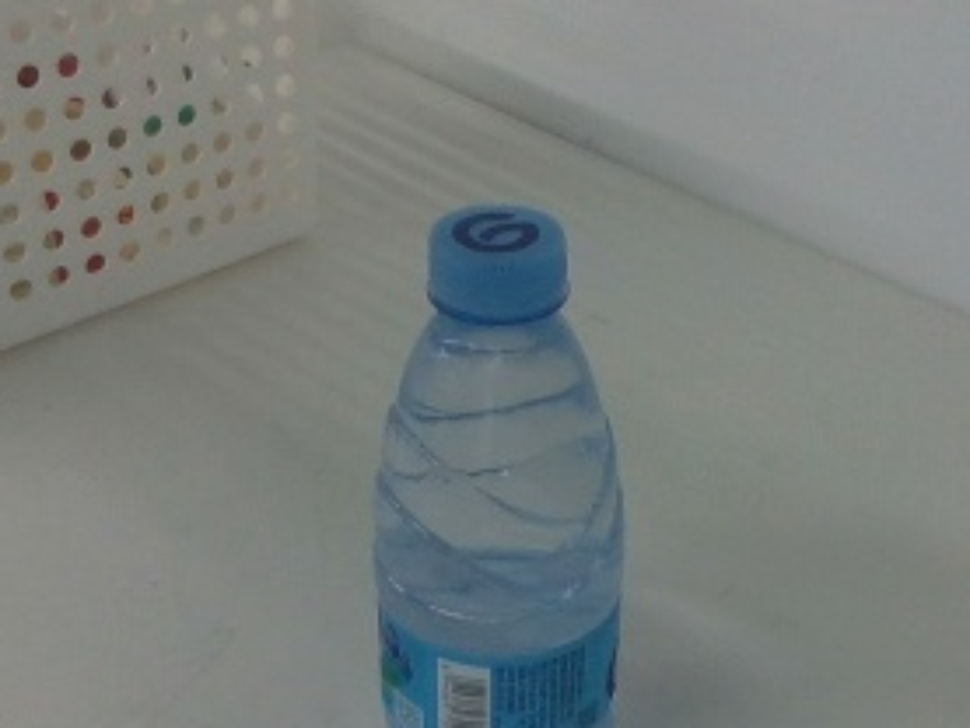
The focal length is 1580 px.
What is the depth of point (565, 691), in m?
0.398
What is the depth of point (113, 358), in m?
0.603
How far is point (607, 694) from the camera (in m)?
0.419
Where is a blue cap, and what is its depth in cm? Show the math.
Position in the image: (492, 243)
Edge pixels: (432, 266), (565, 266)
Apparent span = 565 - 432 = 133 px
Actual span ≈ 2.9 cm
Depth = focal length * actual span / apparent span = 1580 * 2.9 / 133 = 34.5 cm
